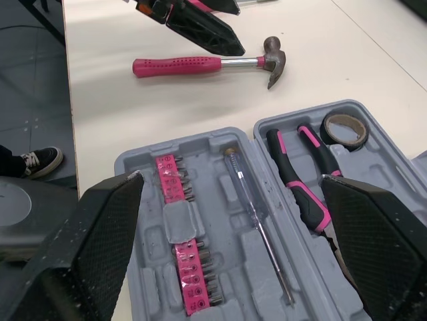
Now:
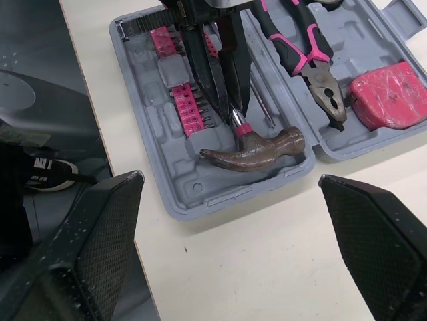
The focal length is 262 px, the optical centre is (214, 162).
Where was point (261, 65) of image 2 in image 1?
[279, 223]
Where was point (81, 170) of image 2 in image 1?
hidden
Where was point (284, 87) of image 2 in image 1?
[306, 254]
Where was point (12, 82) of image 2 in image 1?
[9, 193]
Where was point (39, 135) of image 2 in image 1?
[27, 249]
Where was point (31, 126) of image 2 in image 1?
[19, 242]
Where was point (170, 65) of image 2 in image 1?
[176, 214]
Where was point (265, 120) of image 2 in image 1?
[282, 297]
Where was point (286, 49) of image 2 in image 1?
[307, 202]
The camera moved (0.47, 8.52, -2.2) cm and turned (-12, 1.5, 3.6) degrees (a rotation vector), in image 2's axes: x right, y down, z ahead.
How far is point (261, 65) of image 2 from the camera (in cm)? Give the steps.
Match in image 1: (279, 223)
Lens distortion: small
With the camera's turn undone = (279, 223) rotated by (12, -1.5, -3.6) degrees = (272, 163)
Parallax in y = 163 - 65 = 98 px
Pixels from centre = 163 - 162 = 1 px
Depth = (focal length * move down - pixels from centre * move ahead) / parallax = (262 * 8.52 - 1 * (-2.2)) / 98 = (2232.24 - (-2.2)) / 98 = 2234.44 / 98 = 22.8 cm
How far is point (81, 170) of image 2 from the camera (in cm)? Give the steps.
Match in image 1: hidden, so can't triangulate
Depth ~ 96.2 cm
